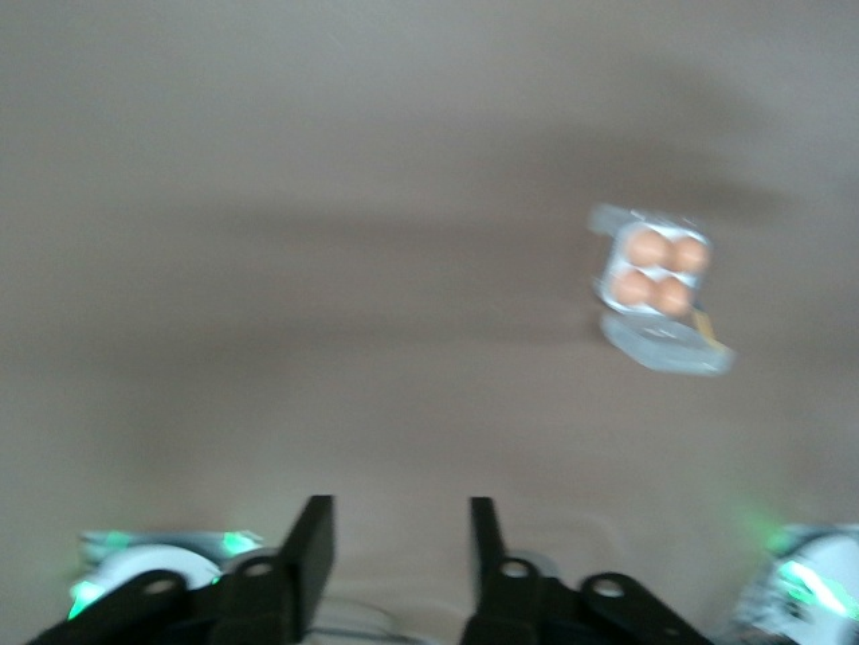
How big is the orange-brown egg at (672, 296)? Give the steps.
True span ≈ 3.8 cm
Endpoints: (661, 313), (682, 282)
Span in pixels = sqrt((682 - 661)^2 + (313 - 282)^2) = 37 px
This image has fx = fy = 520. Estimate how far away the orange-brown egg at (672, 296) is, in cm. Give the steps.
Distance = focal length * true span / span in pixels = 520 * 3.8 / 37 = 53.4 cm
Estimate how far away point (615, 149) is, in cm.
53.9
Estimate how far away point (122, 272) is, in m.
0.51
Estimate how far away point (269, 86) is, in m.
0.46
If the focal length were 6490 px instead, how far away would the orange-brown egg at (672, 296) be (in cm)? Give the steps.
Distance = focal length * true span / span in pixels = 6490 * 3.8 / 37 = 666.5 cm
